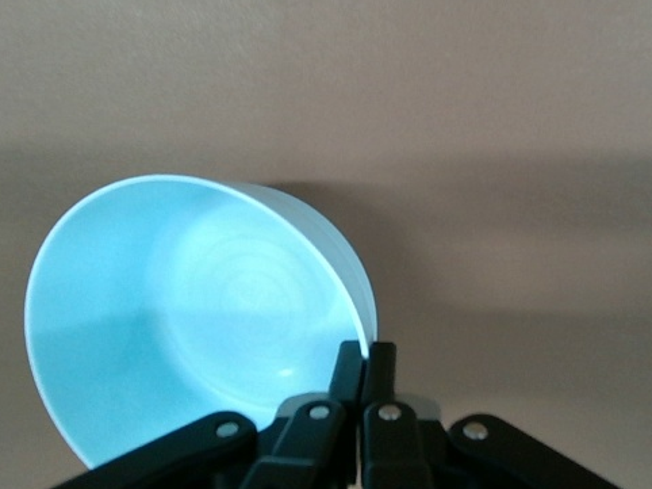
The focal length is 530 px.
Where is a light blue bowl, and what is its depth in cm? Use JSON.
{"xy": [190, 297], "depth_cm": 19.6}
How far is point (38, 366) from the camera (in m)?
0.158
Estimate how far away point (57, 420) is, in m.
0.157
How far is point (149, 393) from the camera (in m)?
0.182
